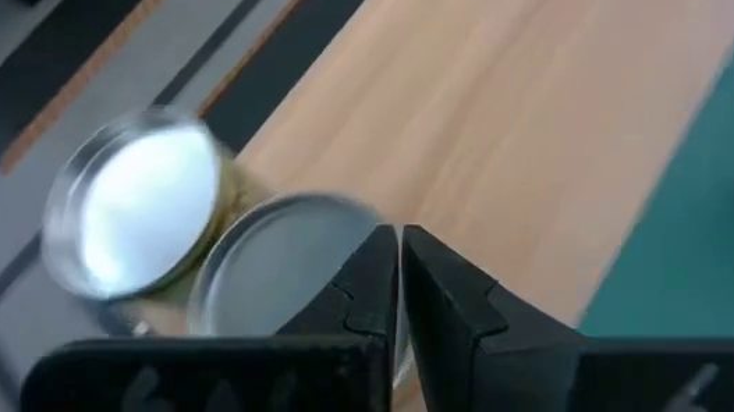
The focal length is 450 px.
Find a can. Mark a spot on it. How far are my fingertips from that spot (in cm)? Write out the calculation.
Where the fingertips would meet: pixel (399, 244), depth: about 11.0 cm
Can: pixel (151, 191), depth: about 15.3 cm
Forward = object depth - fingertip depth = 15.3 - 11.0 = 4.3 cm
Right of the fingertips: about -8.0 cm
Down from the fingertips: about -1.0 cm
Straight-line distance = sqrt(forward^2 + right^2 + down^2) = sqrt(4.3^2 + (-8.0)^2 + (-1.0)^2) = 9.1 cm
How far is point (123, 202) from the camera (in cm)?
15.5
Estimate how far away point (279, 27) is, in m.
1.59
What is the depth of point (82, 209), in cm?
15.9
